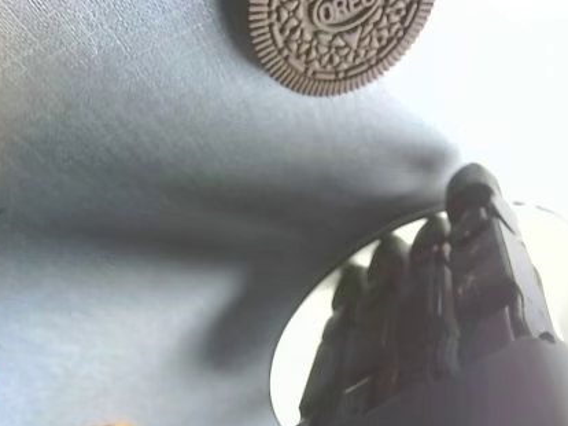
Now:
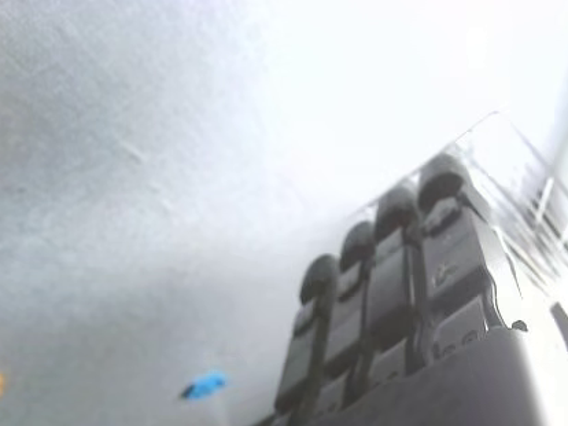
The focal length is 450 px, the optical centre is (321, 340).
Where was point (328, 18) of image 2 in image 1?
[542, 191]
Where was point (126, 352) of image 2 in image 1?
[239, 417]
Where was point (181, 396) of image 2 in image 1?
out of view
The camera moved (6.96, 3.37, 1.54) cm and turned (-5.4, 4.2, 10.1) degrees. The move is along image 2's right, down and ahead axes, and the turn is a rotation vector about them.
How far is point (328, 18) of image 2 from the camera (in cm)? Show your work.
Match in image 1: (542, 191)
Lens distortion: small
Corrected for the turn = (542, 191) rotated by (5.4, -4.2, -10.1) degrees = (477, 113)
Shift in x = 477 - 328 = 149 px
Pixels from centre = 477 - 321 = 156 px
Depth = (focal length × move right - pixels from centre × move ahead) / shift = (450 × 6.96 - 156 × 1.54) / 149 = (3132 - 240.24) / 149 = 2891.76 / 149 = 19.4 cm
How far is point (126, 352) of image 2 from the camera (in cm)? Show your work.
Match in image 1: (239, 417)
Lens distortion: small
Corrected for the turn = (239, 417) rotated by (5.4, -4.2, -10.1) degrees = (217, 391)
Shift in x = 217 - 126 = 91 px
Pixels from centre = 217 - 321 = -104 px
Depth = (focal length × move right - pixels from centre × move ahead) / shift = (450 × 6.96 - (-104) × 1.54) / 91 = (3132 - (-160.16)) / 91 = 3292.16 / 91 = 36.2 cm
